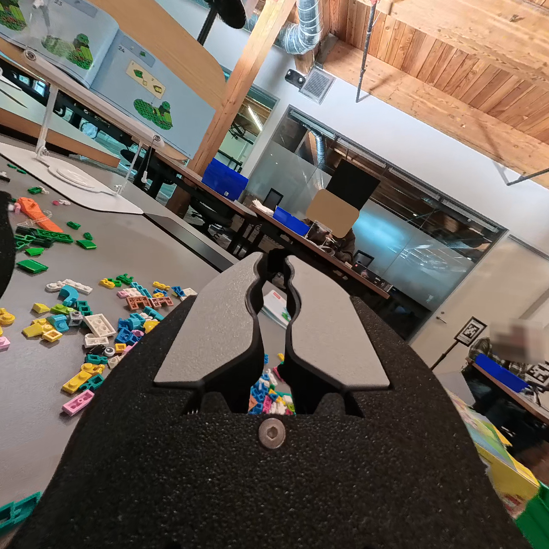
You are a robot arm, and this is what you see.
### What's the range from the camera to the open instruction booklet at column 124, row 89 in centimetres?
42.9

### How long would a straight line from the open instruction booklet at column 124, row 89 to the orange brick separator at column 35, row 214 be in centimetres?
30.0

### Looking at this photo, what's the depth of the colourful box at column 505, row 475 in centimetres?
32.0

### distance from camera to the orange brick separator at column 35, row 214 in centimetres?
29.6

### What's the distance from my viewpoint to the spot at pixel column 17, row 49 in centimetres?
36.4

